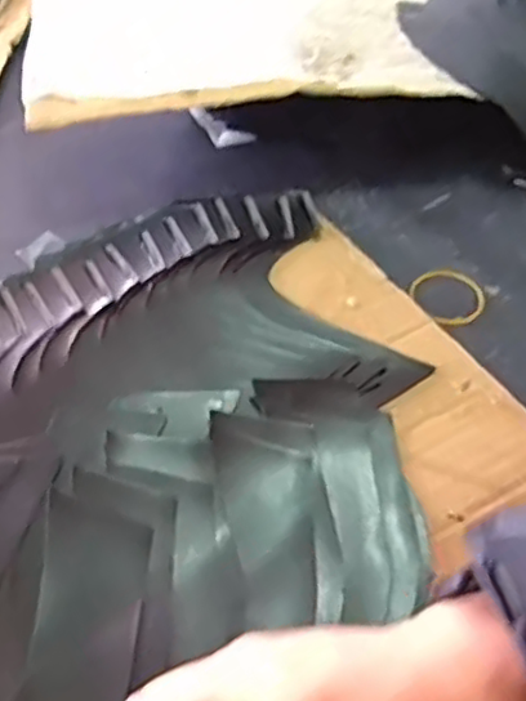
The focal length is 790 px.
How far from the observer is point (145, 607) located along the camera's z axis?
36.3 centimetres

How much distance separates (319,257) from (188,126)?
0.175m

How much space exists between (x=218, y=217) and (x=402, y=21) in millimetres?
202

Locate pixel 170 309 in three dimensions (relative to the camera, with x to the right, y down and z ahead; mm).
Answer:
(-57, -24, 478)

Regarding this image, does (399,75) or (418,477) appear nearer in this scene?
(418,477)

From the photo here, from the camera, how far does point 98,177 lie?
0.572 meters

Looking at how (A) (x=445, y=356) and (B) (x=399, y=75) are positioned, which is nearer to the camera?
(A) (x=445, y=356)

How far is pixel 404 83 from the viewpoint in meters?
0.544

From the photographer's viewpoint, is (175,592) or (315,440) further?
(315,440)

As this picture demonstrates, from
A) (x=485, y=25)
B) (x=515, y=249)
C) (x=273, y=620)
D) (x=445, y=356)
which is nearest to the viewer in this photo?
(x=273, y=620)

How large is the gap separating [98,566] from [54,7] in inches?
17.19

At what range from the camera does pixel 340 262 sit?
517mm

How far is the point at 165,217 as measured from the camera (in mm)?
544

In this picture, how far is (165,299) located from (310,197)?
13.7cm

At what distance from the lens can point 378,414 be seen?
434 millimetres

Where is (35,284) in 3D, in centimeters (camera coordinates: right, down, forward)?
(-14.6, -4.3, 49.5)

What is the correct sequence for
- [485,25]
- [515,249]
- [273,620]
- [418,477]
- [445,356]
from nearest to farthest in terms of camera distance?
[273,620] < [418,477] < [445,356] < [515,249] < [485,25]

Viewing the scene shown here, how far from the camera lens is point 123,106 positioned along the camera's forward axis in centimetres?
51.2

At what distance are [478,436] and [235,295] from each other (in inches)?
6.32

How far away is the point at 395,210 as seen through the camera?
1.820 feet

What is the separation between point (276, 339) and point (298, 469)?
0.086 meters

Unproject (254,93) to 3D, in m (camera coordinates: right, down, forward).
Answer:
(-0.007, -0.167, 0.526)

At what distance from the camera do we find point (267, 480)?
412 mm
